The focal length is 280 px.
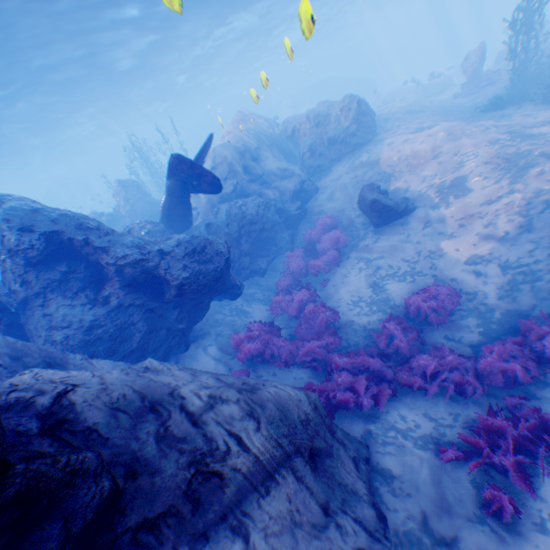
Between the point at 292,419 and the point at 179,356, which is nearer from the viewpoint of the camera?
the point at 292,419

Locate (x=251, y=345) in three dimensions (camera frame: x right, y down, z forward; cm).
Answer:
(-68, 205, 794)

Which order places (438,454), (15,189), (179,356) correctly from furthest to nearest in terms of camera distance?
(15,189)
(179,356)
(438,454)

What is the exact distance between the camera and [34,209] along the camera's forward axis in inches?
292

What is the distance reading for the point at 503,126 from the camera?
11.0 meters

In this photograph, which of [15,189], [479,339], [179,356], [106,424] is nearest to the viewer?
[106,424]

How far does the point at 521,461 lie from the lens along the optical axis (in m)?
4.19

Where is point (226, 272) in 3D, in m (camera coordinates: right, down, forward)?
(-1.58, -0.07, 8.94)

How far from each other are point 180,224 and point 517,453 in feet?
41.4

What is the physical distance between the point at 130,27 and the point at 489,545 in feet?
92.5

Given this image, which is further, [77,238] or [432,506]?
[77,238]

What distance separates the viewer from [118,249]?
299 inches

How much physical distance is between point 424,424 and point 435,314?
3130 millimetres

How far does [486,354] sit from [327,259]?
6.40 m

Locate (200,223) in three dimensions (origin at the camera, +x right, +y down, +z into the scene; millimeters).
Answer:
(-3366, -2354, 12453)

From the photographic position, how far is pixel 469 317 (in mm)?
7301

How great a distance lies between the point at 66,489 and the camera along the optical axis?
2143 millimetres

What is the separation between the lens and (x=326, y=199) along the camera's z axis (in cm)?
1443

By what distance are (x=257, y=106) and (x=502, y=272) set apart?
60512 millimetres

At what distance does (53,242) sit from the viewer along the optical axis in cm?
729

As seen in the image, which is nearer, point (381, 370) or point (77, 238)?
point (381, 370)

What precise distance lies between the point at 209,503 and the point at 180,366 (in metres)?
2.43

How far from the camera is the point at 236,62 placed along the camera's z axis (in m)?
39.2
